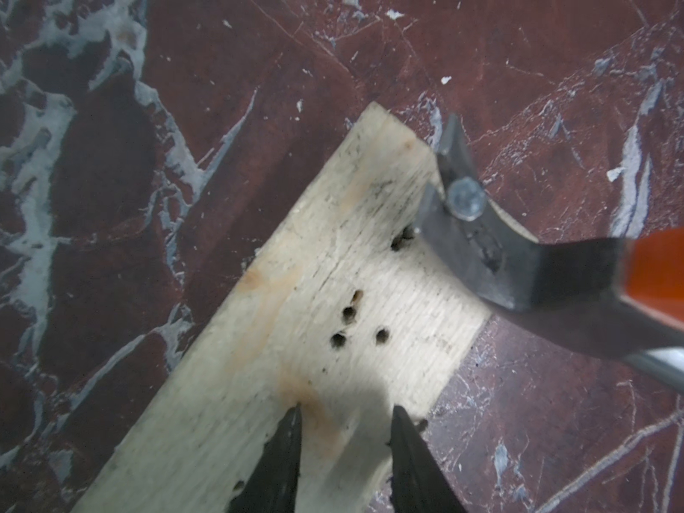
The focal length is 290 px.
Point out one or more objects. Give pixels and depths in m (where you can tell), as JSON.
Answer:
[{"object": "pale wooden board", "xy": [291, 310], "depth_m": 0.102}, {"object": "nail", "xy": [464, 200]}]

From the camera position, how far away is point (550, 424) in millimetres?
145

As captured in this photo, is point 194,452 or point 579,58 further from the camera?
point 579,58

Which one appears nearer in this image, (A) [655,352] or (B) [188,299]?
(A) [655,352]

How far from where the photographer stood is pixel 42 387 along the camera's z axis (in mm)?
132

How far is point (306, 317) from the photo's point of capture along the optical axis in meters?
0.102

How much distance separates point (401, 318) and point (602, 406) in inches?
5.18

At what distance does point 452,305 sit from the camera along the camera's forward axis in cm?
10.4

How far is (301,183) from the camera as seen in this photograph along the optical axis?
14.1cm

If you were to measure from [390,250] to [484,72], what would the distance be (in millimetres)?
112

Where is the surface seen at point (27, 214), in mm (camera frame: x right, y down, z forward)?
(-144, -18, 134)

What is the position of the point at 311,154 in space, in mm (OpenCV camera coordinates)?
(-15, -47, 142)

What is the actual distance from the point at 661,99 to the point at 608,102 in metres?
0.031

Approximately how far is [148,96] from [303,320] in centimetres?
12.7

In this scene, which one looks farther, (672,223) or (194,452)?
(672,223)

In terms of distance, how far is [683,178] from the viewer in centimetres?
15.2

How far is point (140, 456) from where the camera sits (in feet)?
0.315

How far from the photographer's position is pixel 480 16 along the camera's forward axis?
5.83 inches
